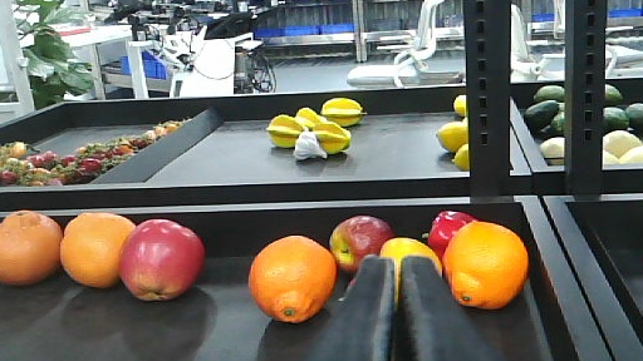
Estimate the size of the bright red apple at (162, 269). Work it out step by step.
Actual span ≈ 9.3 cm
Opposite edges: (162, 219), (162, 300)
Apparent span = 300 - 219 = 81 px
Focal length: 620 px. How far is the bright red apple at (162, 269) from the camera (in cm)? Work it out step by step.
Depth = focal length * actual span / apparent span = 620 * 9.3 / 81 = 71.2 cm
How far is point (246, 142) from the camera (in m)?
1.431
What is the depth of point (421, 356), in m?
0.083
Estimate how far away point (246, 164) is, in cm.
125.9
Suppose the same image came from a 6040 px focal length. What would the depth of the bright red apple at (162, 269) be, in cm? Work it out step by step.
Depth = focal length * actual span / apparent span = 6040 * 9.3 / 81 = 693.5 cm
